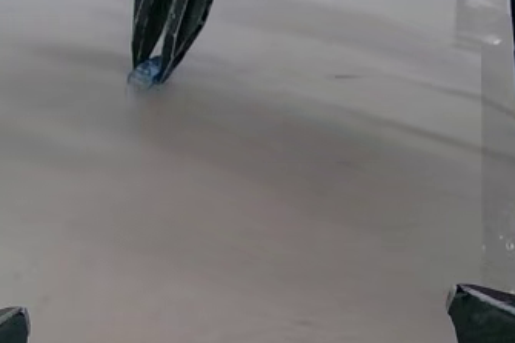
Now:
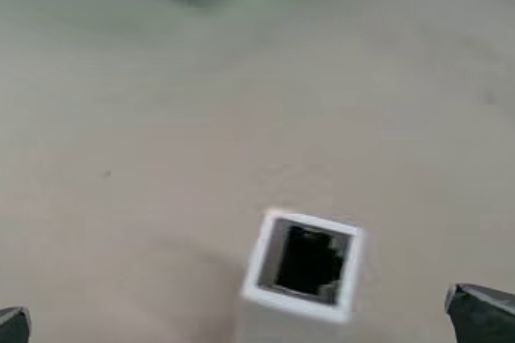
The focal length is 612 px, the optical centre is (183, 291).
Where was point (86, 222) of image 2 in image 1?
out of view
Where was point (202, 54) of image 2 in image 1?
out of view
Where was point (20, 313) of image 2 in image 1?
on the gripper
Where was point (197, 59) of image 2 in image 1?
out of view
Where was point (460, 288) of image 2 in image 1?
on the gripper
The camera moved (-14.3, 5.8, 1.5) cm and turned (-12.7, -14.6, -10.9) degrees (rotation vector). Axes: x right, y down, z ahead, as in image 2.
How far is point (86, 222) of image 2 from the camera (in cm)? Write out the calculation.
In image 1: out of view, so can't triangulate
Estimated depth ≈ 14.7 cm
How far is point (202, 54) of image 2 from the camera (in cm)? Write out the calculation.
In image 1: out of view, so can't triangulate
Estimated depth ≈ 18.3 cm
